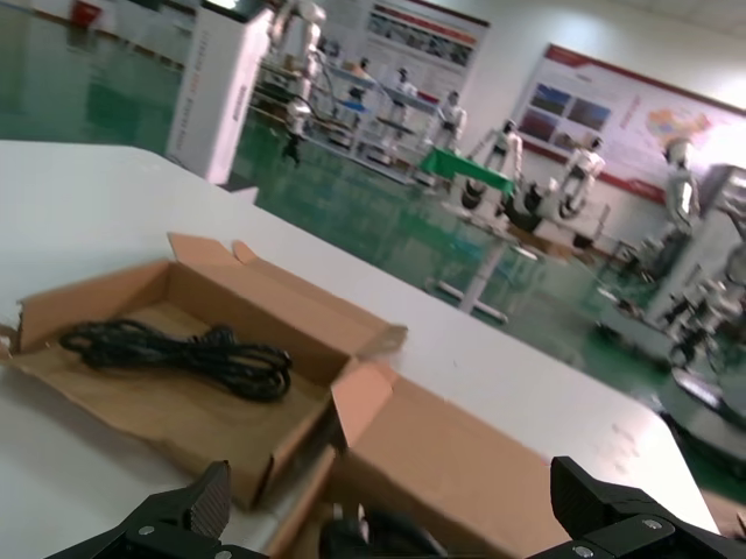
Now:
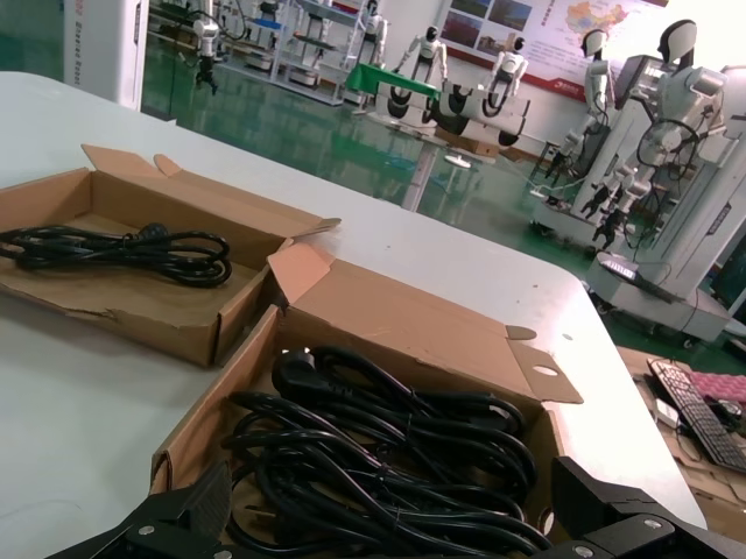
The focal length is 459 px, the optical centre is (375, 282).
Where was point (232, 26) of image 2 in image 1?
[322, 105]
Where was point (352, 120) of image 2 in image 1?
[422, 199]
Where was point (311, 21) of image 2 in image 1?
[394, 107]
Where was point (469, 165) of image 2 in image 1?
[536, 258]
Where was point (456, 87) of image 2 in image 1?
[533, 187]
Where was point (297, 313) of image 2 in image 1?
[356, 461]
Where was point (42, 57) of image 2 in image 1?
[155, 120]
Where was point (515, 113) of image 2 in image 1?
[592, 217]
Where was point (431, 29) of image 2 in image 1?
[509, 123]
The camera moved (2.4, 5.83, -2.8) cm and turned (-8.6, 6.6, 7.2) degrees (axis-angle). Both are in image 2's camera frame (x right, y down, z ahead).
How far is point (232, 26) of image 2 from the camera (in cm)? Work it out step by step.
Same point in image 1: (322, 105)
Lens distortion: small
Corrected for the turn = (322, 105) rotated by (8.6, -6.6, -7.2) degrees = (233, 28)
Shift in y = 28 − 26 = 2 px, too small to triangulate
Depth ≈ 456.2 cm
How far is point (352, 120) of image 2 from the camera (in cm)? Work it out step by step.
Same point in image 1: (422, 199)
Lens distortion: small
Corrected for the turn = (422, 199) rotated by (8.6, -6.6, -7.2) degrees = (354, 124)
Shift in y = 124 − 120 = 4 px, too small to triangulate
Depth ≈ 446.6 cm
